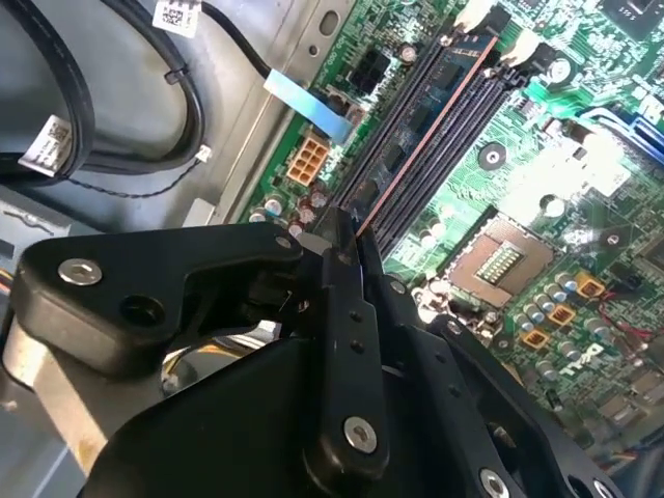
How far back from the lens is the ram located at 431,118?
The ram located at 431,118 sits about 6 in away.

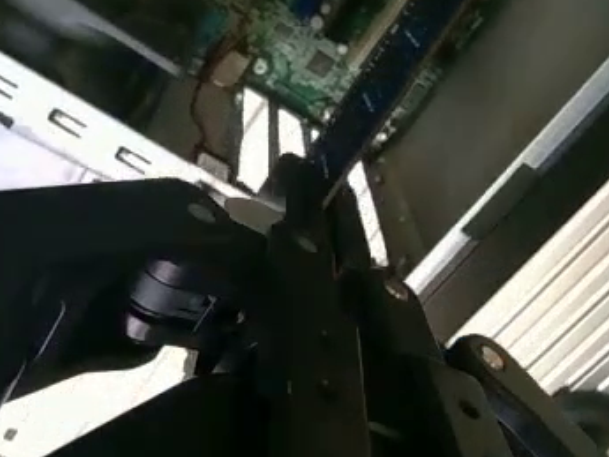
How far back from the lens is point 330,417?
Point 330,417 sits about 3 in away.

